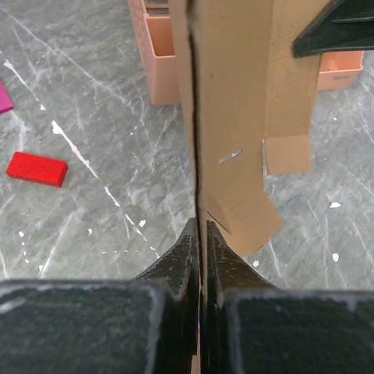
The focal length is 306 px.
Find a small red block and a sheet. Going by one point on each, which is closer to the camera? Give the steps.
Small red block: at (35, 168), depth ≈ 34.3 cm
Sheet: at (230, 117), depth ≈ 26.1 cm
Comparison: 26.1 < 34.3
Closer to the camera: sheet
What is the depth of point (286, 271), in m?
0.36
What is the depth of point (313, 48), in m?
0.24
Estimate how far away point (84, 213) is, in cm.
34.8
